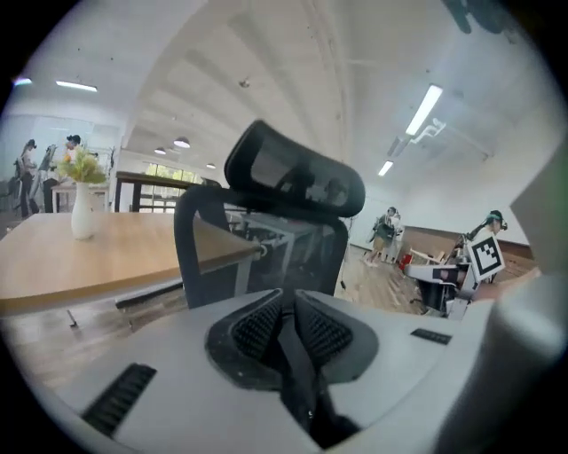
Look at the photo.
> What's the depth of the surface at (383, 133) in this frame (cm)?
265cm
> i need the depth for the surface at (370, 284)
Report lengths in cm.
226cm
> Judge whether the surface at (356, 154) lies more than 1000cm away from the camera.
No
